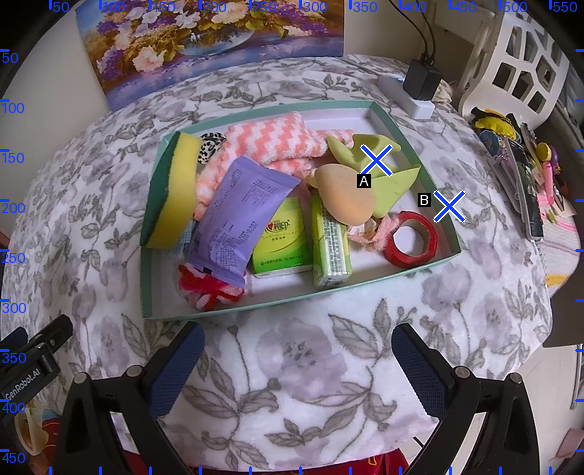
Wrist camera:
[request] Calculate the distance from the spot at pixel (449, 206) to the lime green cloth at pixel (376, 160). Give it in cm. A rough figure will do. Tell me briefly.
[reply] approx 12cm
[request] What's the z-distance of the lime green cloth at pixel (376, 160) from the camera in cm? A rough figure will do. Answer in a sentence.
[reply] The camera is 19cm from the lime green cloth at pixel (376, 160).
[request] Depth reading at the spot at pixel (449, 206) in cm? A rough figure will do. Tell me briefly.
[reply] 22cm from the camera.
